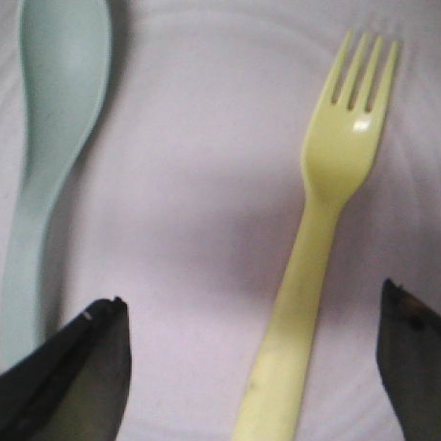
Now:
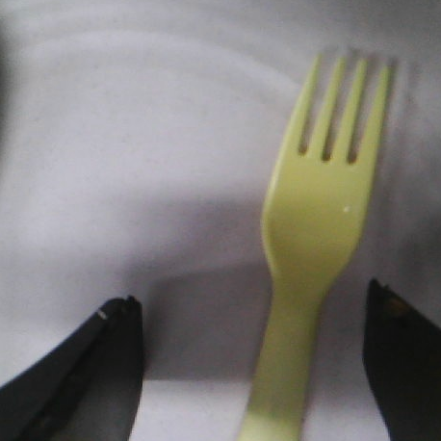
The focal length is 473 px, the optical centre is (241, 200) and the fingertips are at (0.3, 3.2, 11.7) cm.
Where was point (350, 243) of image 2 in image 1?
[364, 168]
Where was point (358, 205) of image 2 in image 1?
[371, 142]
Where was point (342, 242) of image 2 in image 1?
[358, 167]
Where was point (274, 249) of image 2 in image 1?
[309, 170]
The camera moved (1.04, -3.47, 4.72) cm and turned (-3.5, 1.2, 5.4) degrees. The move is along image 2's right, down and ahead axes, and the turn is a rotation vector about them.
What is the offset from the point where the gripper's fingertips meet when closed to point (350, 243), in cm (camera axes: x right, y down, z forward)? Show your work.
Same point in image 1: (364, 168)
Lens distortion: small
Without the rotation = (364, 168) rotated by (3.5, -1.2, -5.4) degrees = (349, 128)
Disparity in y = 128 - 243 = -115 px
Pixels from centre = 128 - 200 = -72 px
Depth = (focal length * move down - pixels from centre * move ahead) / disparity = (473 * (-3.47) - (-72) * 4.72) / (-115) = (-1641.31 - (-339.84)) / (-115) = -1301.47 / (-115) = 11.3 cm
Right of the camera = (x - centre x) * depth / focal length = (350 - 241) * 11.3 / 473 = 2.6 cm
Down from the camera = (y - centre y) * depth / focal length = (243 - 200) * 11.3 / 473 = 1.0 cm
Offset = (right, down, depth) - fingertips = (2.6, 1.0, 11.3) - (0.3, 3.2, 11.7) = (2.3, -2.2, -0.4) cm
Is that point where the fingertips would close? no
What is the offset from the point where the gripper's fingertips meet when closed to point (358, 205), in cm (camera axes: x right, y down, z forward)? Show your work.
Same point in image 1: (371, 142)
Lens distortion: small
Without the rotation = (371, 142) rotated by (3.5, -1.2, -5.4) degrees = (354, 101)
Disparity in y = 101 - 205 = -104 px
Pixels from centre = 101 - 200 = -99 px
Depth = (focal length * move down - pixels from centre * move ahead) / disparity = (473 * (-3.47) - (-99) * 4.72) / (-104) = (-1641.31 - (-467.28)) / (-104) = -1174.03 / (-104) = 11.3 cm
Right of the camera = (x - centre x) * depth / focal length = (358 - 241) * 11.3 / 473 = 2.8 cm
Down from the camera = (y - centre y) * depth / focal length = (205 - 200) * 11.3 / 473 = 0.1 cm
Offset = (right, down, depth) - fingertips = (2.8, 0.1, 11.3) - (0.3, 3.2, 11.7) = (2.5, -3.1, -0.4) cm
Is that point where the fingertips would close? no
